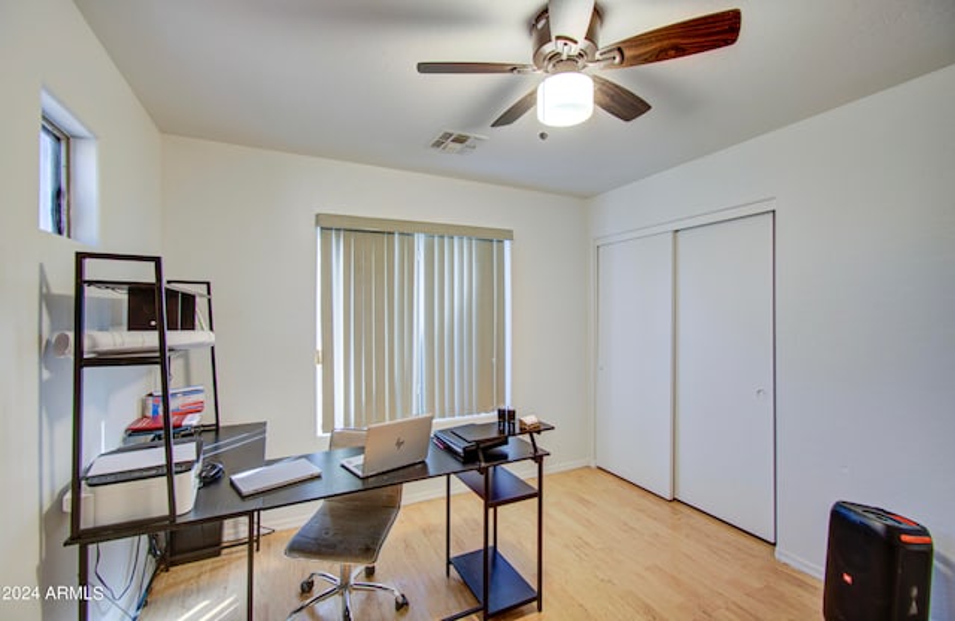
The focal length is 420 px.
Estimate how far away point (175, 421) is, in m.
2.144
